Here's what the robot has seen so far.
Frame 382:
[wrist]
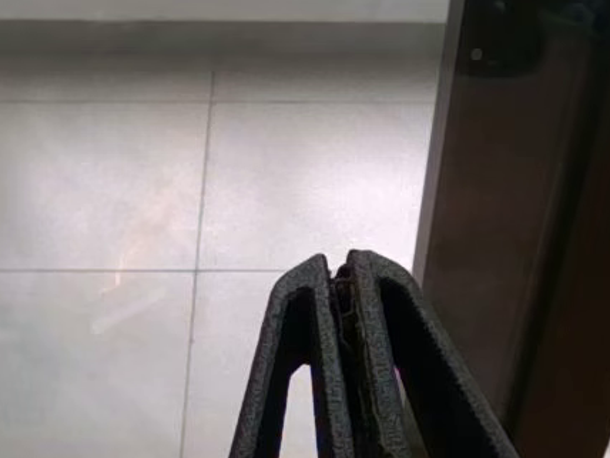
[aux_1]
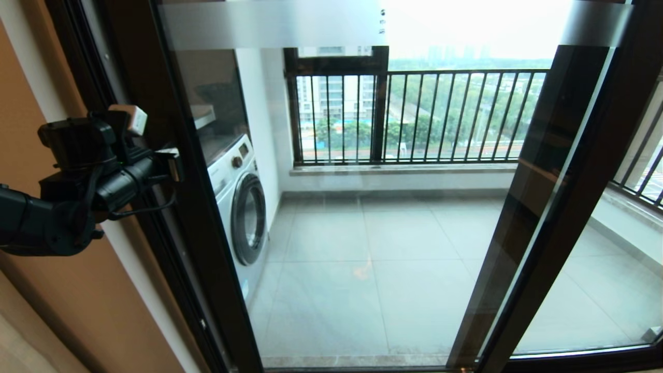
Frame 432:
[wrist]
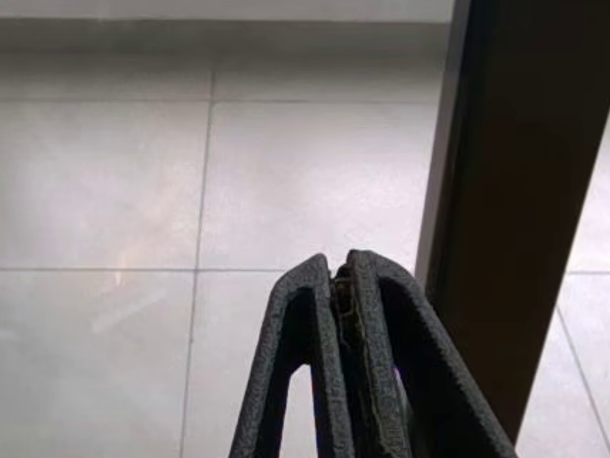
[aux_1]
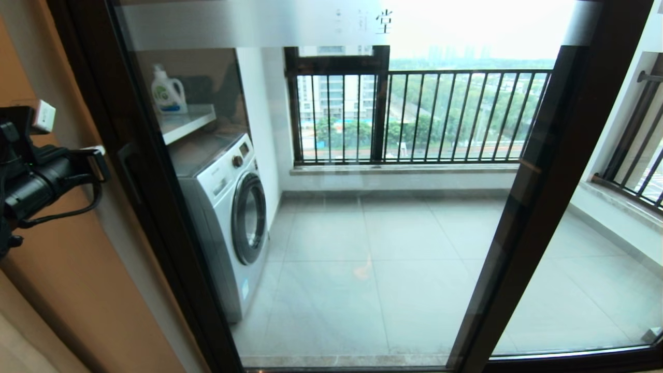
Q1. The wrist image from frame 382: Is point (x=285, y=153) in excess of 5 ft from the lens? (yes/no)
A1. Yes.

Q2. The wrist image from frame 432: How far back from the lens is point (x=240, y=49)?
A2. 7.7 ft.

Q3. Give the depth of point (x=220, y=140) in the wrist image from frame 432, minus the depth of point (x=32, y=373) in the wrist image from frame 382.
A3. 2.0 ft.

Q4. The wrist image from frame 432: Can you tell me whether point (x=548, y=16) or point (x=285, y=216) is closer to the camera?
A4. Point (x=548, y=16).

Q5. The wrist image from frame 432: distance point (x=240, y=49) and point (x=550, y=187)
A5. 6.0 ft.

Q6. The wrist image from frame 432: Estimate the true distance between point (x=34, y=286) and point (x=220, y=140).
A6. 1.9 ft.

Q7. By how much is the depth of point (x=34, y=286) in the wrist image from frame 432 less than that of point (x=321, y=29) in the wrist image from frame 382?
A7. 2.8 ft.

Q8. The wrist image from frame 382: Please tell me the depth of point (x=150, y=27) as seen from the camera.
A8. 7.8 ft.

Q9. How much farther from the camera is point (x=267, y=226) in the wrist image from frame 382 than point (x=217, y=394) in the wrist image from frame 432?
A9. 1.2 ft.

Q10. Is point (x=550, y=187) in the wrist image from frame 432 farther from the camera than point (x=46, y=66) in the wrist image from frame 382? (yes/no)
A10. No.

